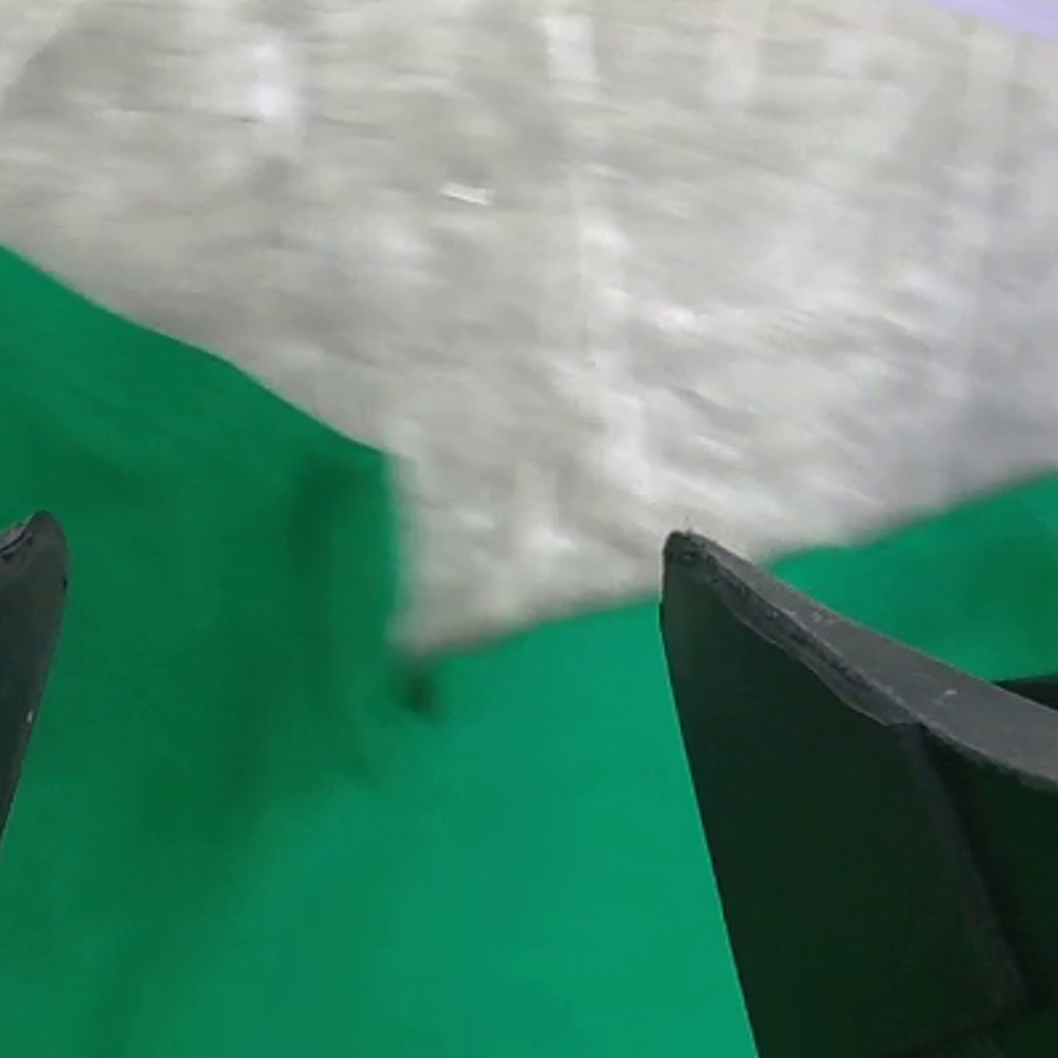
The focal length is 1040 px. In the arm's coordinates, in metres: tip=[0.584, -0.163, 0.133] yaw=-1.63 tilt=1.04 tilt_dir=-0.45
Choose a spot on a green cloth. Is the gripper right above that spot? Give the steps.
Green cloth: at (283, 846)
Spot straight below the gripper: (128, 520)
Gap right in the image ≈ 0.042 m
Gap up in the image ≈ -0.084 m
Image right, in the arm's axes = (cos(yaw), sin(yaw)) = (cos(-1.63), sin(-1.63)) = (-0.059, -0.998)
Image up, in the arm's axes = (-sin(yaw), cos(yaw)) = (0.998, -0.059)
Move = gap right × image right + gap up × image up = 0.042 × (-0.059, -0.998) + (-0.084) × (0.998, -0.059) = (-0.086, -0.037) m
New position = tip + move = (0.584, -0.163) + (-0.086, -0.037) = (0.498, -0.200) m
Length of the move = √((-0.086)² + (-0.037)²) = 0.094 m
Lined up (within 0.02 m)? 0.094 ≥ 0.02, so no
